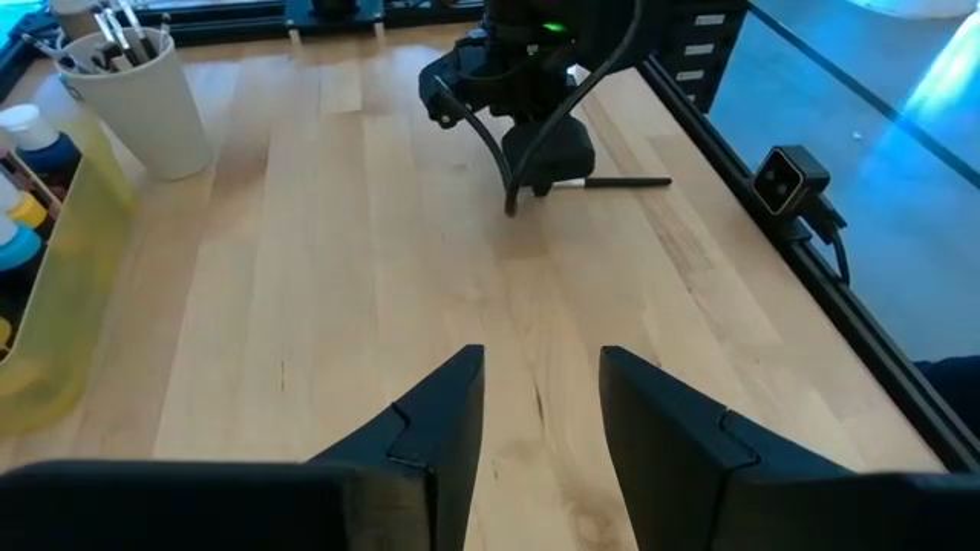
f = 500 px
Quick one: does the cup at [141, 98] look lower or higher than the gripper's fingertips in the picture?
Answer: higher
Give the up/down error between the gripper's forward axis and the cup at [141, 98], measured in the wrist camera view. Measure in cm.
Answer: 5.8 up
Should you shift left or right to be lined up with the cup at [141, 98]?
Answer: left
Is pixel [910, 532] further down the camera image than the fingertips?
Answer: yes
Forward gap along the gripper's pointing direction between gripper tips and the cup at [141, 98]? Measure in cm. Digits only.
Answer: 32.1
